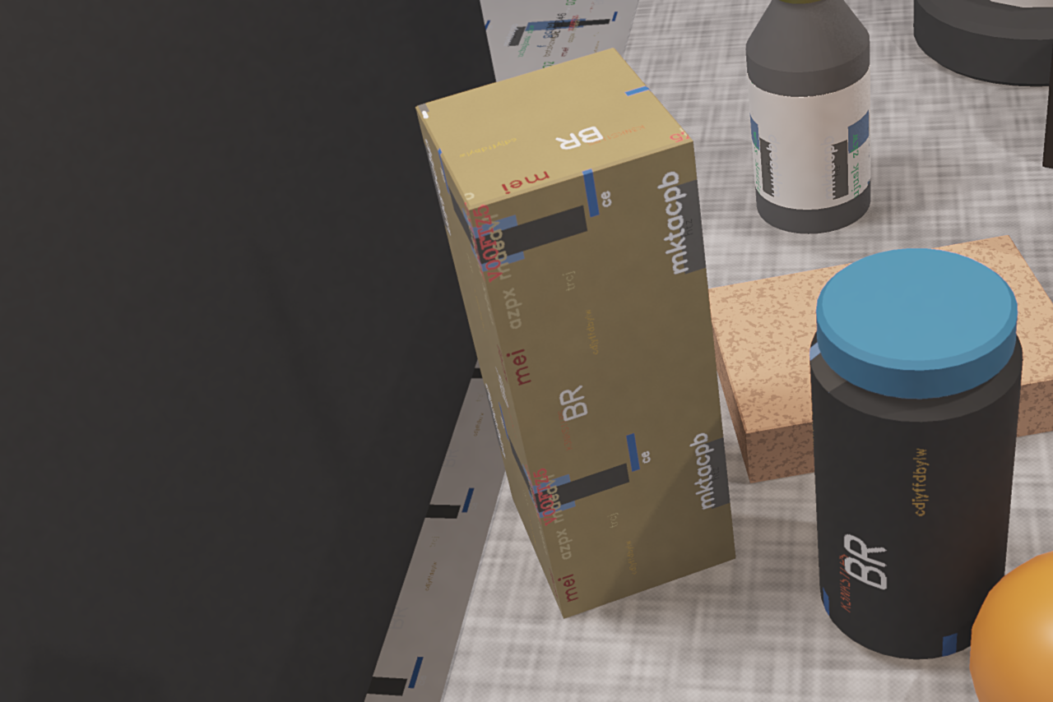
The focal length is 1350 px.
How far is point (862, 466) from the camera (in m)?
0.419
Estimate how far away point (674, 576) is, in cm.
51.9
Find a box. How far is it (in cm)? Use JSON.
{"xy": [589, 320], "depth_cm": 43.4}
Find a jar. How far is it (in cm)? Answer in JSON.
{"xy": [913, 446], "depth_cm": 40.5}
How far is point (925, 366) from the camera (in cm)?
38.8
